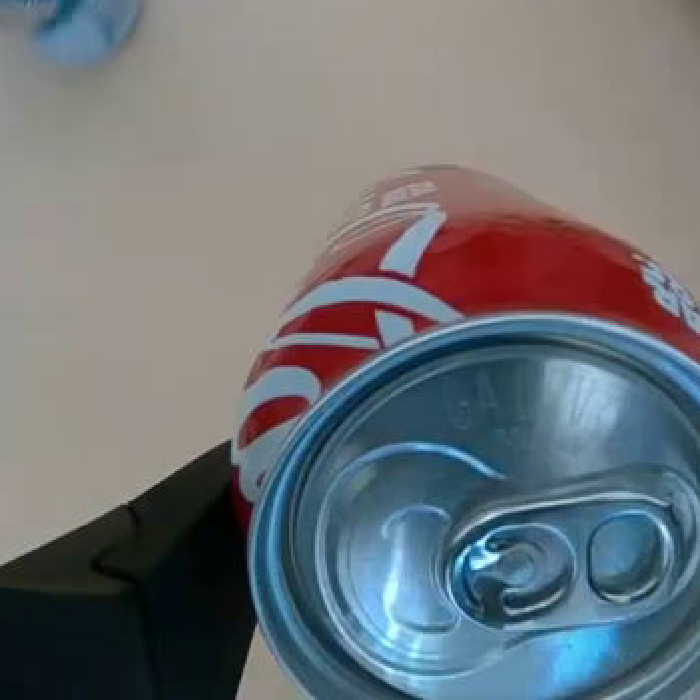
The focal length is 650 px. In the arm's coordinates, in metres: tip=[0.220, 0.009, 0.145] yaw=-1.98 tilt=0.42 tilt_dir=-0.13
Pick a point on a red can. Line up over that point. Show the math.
Red can: pixel (453, 250)
Spot straight below the gripper: (480, 453)
Offset right in the picture ≈ -0.002 m
Offset up in the picture ≈ 0.027 m
Picture right, in the arm's axes = (cos(yaw), sin(yaw)) = (cos(-1.98), sin(-1.98)) = (-0.398, -0.917)
Picture up, in the arm's axes = (-sin(yaw), cos(yaw)) = (0.917, -0.398)
Move = offset right × picture right + offset up × picture up = -0.002 × (-0.398, -0.917) + 0.027 × (0.917, -0.398) = (0.026, -0.009) m
Goal = tip + move = (0.220, 0.009) + (0.026, -0.009) = (0.246, 0.000) m
Length of the move = √(0.026² + (-0.009)²) = 0.028 m
Already lined up (within 0.02 m)? 0.028 ≥ 0.02, so no
